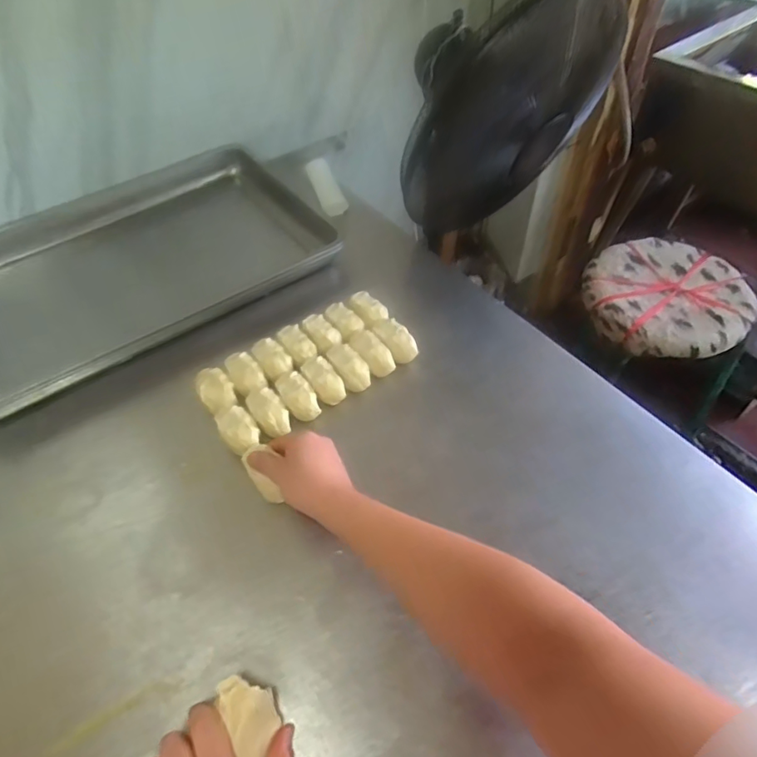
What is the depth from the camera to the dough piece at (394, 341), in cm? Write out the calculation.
Edge pixels: (379, 320), (411, 362)
Actual size across the line of sight ~ 7.6 cm
Size in the image = sqrt((411 - 379)**2 + (362 - 320)**2) = 53 px
Focal length ~ 540 px
Depth = focal length * actual size / size in the image = 540 * 7.6 / 53 = 77.4 cm
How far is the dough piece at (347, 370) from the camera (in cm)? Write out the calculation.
Edge pixels: (335, 344), (365, 390)
Actual size across the line of sight ~ 7.6 cm
Size in the image = sqrt((365 - 335)**2 + (390 - 344)**2) = 55 px
Depth = focal length * actual size / size in the image = 540 * 7.6 / 55 = 74.6 cm
